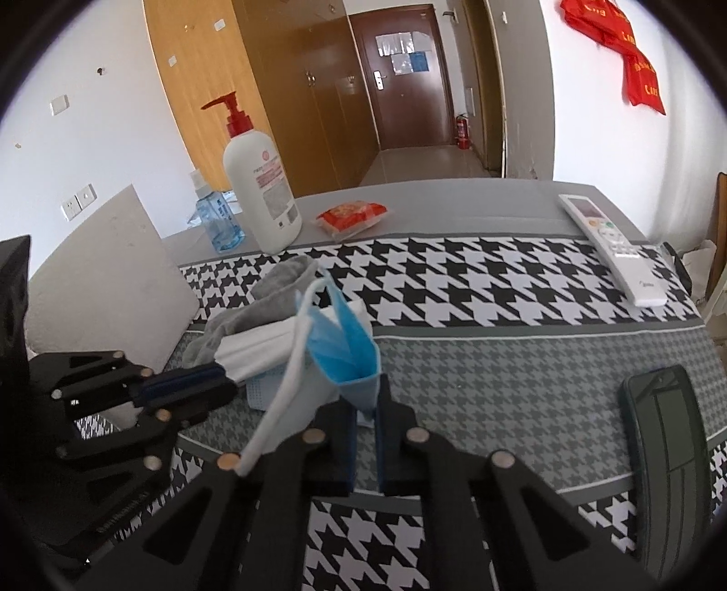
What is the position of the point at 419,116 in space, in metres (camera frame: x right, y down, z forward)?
(0.698, -2.418, 2.837)

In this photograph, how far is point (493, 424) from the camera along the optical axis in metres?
0.133

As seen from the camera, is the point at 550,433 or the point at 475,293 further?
the point at 475,293

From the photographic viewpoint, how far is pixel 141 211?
0.186 meters

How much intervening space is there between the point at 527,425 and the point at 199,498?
155 mm

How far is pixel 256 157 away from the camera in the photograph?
24.3cm

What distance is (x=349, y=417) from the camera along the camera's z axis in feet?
0.292

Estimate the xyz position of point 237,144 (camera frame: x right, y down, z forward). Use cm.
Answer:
(-13.0, -17.0, 22.8)

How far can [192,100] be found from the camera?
94.1cm

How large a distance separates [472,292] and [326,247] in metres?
0.164

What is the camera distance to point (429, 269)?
0.234m

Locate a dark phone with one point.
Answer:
(668, 450)

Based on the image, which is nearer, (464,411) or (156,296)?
(464,411)

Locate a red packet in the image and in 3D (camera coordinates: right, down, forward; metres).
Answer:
(352,216), at (-0.012, -0.099, 0.285)

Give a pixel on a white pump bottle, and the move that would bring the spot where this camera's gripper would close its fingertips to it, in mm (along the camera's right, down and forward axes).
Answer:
(264,191), offset (-107, -162, 135)

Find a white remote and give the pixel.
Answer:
(614, 248)

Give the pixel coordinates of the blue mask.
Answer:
(346,350)

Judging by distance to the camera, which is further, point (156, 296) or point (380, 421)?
point (156, 296)

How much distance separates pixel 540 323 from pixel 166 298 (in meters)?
0.327

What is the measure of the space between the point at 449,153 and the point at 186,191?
9.054 ft

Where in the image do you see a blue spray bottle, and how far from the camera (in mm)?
(218, 218), 331 mm

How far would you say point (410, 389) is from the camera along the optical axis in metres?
0.162

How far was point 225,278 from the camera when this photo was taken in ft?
1.002
